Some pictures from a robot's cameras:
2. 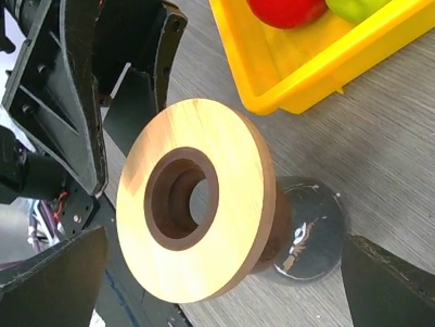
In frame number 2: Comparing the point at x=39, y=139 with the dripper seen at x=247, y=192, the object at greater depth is the point at x=39, y=139.
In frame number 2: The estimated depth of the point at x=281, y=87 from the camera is 0.318 m.
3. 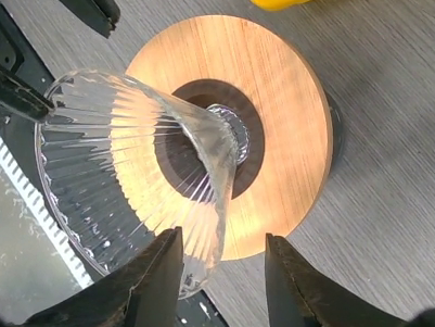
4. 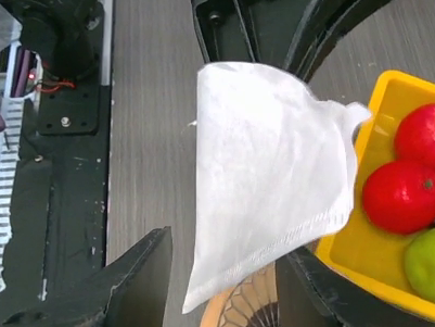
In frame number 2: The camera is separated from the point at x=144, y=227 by 0.265 m.
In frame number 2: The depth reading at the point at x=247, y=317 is 0.369 m.
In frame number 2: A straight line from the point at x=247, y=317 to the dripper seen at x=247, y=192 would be 0.193 m long.
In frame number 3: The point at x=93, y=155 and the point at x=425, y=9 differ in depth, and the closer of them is the point at x=93, y=155.
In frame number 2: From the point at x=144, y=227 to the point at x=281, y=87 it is 0.144 m.
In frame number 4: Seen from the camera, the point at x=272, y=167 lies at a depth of 0.137 m.
